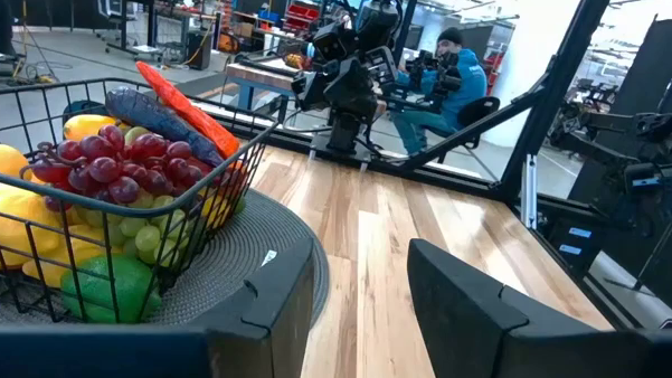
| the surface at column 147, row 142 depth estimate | 27.8 cm |
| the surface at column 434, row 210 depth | 63.2 cm |
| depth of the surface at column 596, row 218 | 76.0 cm |
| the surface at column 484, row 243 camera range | 56.0 cm |
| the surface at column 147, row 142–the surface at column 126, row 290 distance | 11.0 cm |
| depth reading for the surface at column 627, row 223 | 75.6 cm |
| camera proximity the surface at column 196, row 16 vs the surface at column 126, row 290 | the surface at column 126, row 290 |
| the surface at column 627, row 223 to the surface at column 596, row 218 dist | 6.5 cm |
